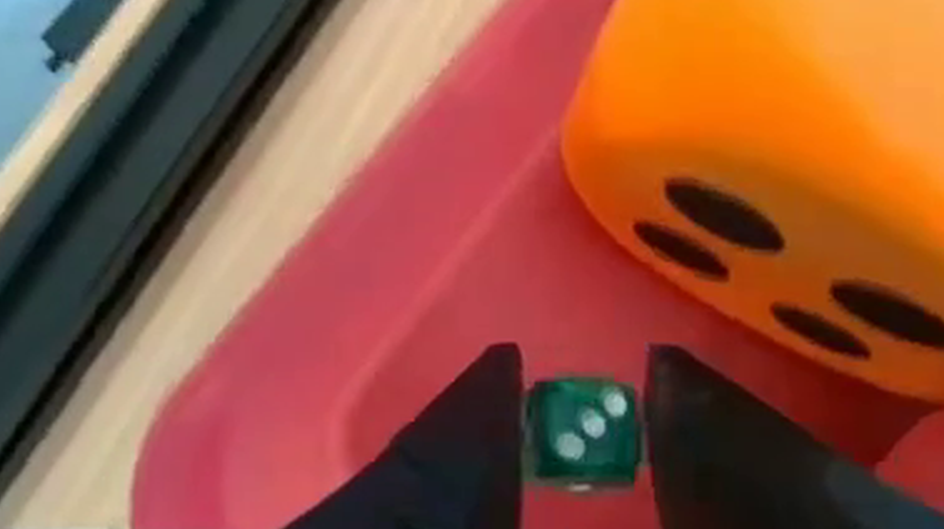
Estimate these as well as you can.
**Question:** Which of the tiny green die @ (575, 440) or the orange die @ (942, 83) does not have the other one to its right, from the camera's view?
**Answer:** the orange die

**Question:** If you packed items into a bag while scanning the picture left to right, would the orange die @ (942, 83) go in after the tiny green die @ (575, 440)?
**Answer:** yes

